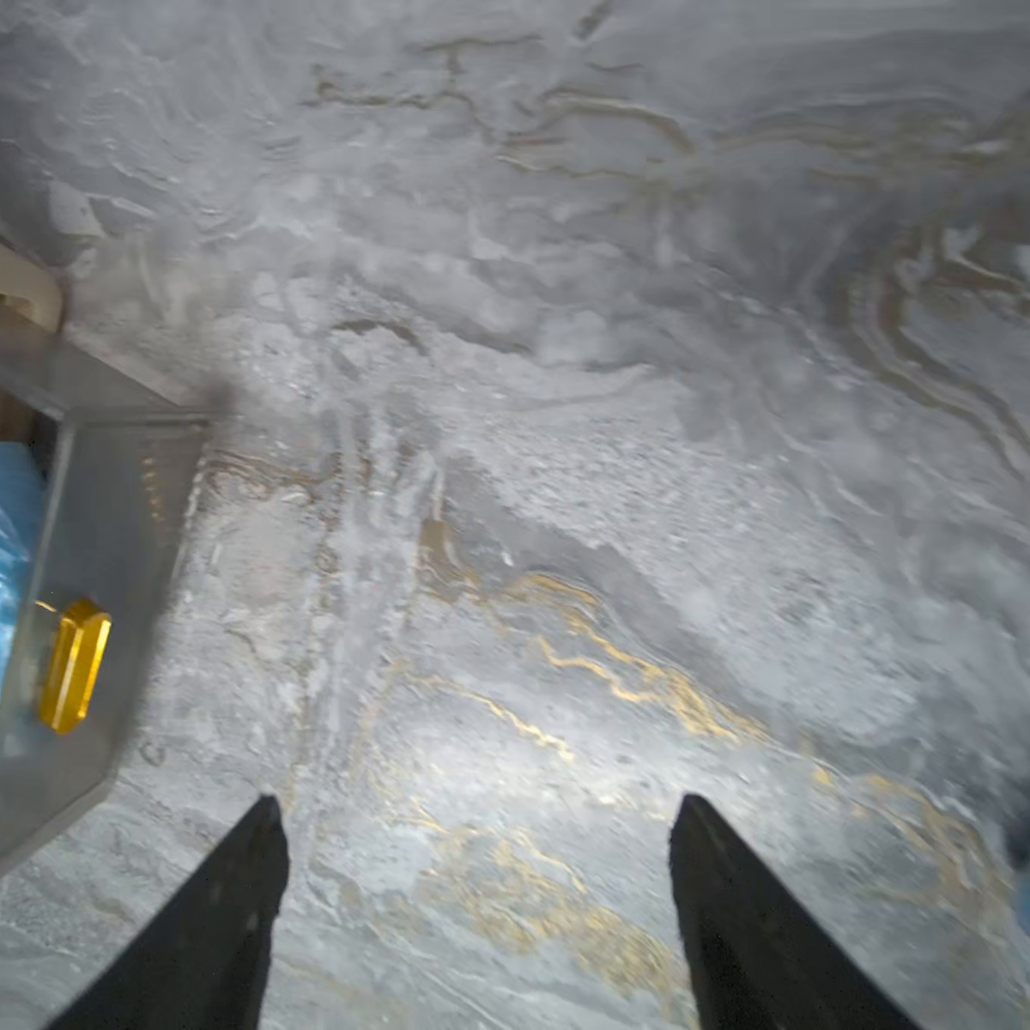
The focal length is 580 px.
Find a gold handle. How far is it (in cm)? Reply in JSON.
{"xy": [82, 631], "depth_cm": 20.6}
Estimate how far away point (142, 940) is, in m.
0.066
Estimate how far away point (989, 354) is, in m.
0.158
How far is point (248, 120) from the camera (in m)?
0.222
